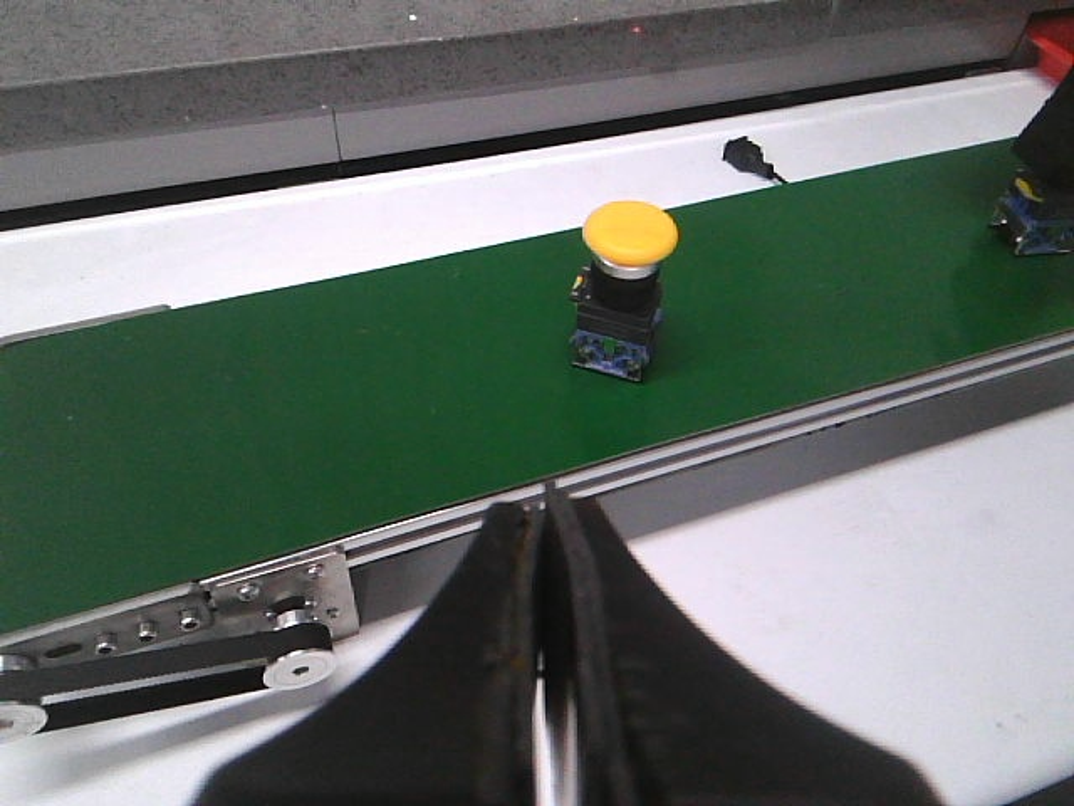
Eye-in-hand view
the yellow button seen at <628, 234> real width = 4 centimetres
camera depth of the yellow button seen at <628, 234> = 31 centimetres
